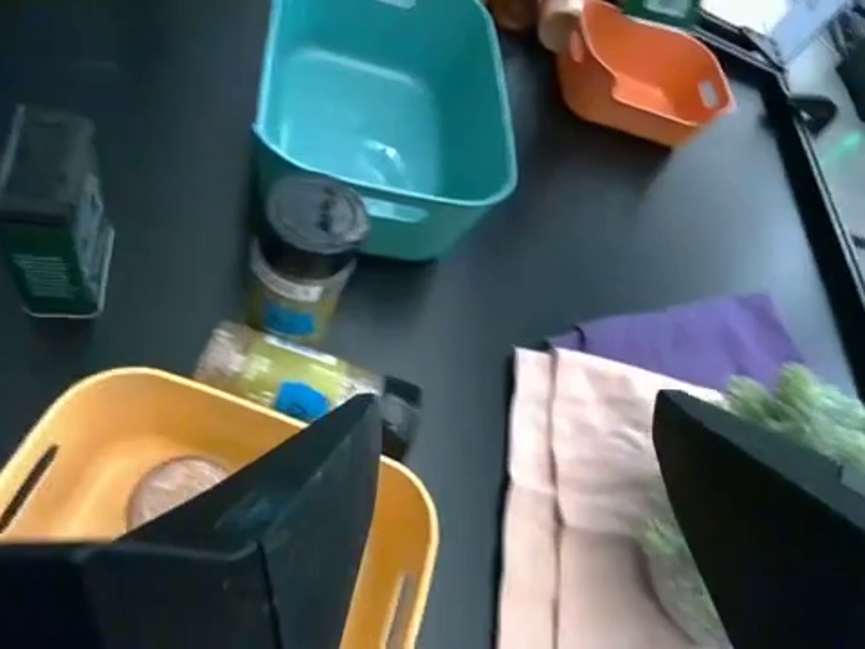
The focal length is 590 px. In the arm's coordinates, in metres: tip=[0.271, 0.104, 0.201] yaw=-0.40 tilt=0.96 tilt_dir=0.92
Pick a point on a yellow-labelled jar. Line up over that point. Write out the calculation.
Yellow-labelled jar: pixel (287, 381)
Where the gripper would land: (329, 583)
Error right in the picture: about -0.036 m
Error up in the picture: about 0.078 m
Picture right, in the arm's axes = (cos(yaw), sin(yaw)) = (cos(-0.40), sin(-0.40)) = (0.921, -0.389)
Picture up, in the arm's axes = (-sin(yaw), cos(yaw)) = (0.389, 0.921)
Move = error right * picture right + error up * picture up = -0.036 * (0.921, -0.389) + 0.078 * (0.389, 0.921) = (-0.003, 0.086) m
Goal = tip + move = (0.271, 0.104) + (-0.003, 0.086) = (0.268, 0.190) m
Length of the move = sqrt((-0.003)^2 + 0.086^2) = 0.086 m
Lined up before the move (within 0.02 m)? 0.086 >= 0.02, so no
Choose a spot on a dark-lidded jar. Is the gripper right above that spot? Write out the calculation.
Dark-lidded jar: pixel (305, 244)
Where the gripper would land: (329, 583)
Error right in the picture: about -0.040 m
Error up in the picture: about 0.110 m
Picture right, in the arm's axes = (cos(yaw), sin(yaw)) = (cos(-0.40), sin(-0.40)) = (0.921, -0.389)
Picture up, in the arm's axes = (-sin(yaw), cos(yaw)) = (0.389, 0.921)
Move = error right * picture right + error up * picture up = -0.040 * (0.921, -0.389) + 0.110 * (0.389, 0.921) = (0.006, 0.117) m
Goal = tip + move = (0.271, 0.104) + (0.006, 0.117) = (0.277, 0.221) m
Length of the move = sqrt(0.006^2 + 0.117^2) = 0.117 m
Lined up (within 0.02 m)? 0.117 >= 0.02, so no
